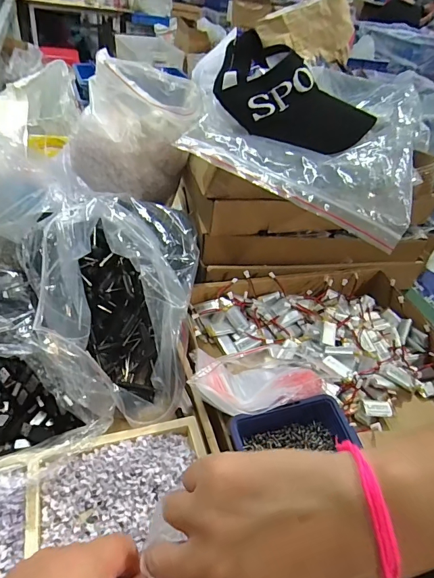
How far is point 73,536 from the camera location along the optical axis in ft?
1.11

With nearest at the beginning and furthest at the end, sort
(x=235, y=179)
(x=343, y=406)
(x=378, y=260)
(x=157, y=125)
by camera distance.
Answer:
(x=343, y=406)
(x=235, y=179)
(x=157, y=125)
(x=378, y=260)

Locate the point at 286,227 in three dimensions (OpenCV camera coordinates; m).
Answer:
(0.108, -0.095, 0.603)

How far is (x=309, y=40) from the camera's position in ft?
5.60

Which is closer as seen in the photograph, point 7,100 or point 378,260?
point 378,260

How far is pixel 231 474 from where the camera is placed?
0.18 m

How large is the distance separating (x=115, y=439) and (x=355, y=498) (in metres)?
0.28

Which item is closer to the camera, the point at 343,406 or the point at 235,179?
the point at 343,406

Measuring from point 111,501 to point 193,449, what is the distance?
0.297 feet

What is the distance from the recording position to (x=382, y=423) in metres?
0.48

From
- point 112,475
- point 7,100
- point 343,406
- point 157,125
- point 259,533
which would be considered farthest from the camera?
point 7,100

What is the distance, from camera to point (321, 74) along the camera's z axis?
1.36 meters

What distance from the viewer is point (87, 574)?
186 millimetres

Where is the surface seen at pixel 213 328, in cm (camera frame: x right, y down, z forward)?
(-0.4, 5.5, 54.5)

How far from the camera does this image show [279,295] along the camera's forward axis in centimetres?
59.2

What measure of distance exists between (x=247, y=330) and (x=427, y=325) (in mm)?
258

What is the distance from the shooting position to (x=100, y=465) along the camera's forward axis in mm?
378

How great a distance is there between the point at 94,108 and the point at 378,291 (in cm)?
53.5

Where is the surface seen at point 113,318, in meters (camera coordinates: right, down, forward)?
(-0.132, 0.038, 0.498)

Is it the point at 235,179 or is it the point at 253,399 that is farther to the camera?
the point at 235,179

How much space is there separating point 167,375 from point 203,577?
283mm

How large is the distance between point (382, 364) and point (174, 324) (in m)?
0.28

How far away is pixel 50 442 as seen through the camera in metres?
0.37
